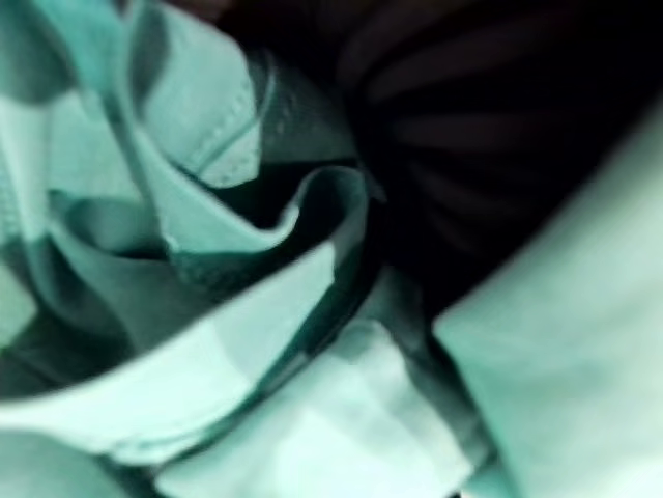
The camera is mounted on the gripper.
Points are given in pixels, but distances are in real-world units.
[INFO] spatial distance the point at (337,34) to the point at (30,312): 4in.
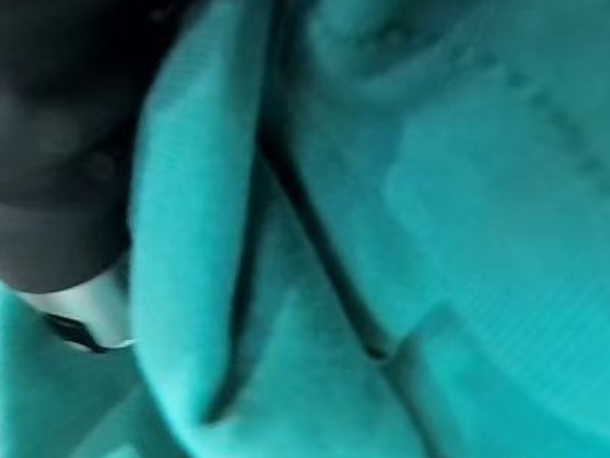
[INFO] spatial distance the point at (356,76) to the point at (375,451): 2in.
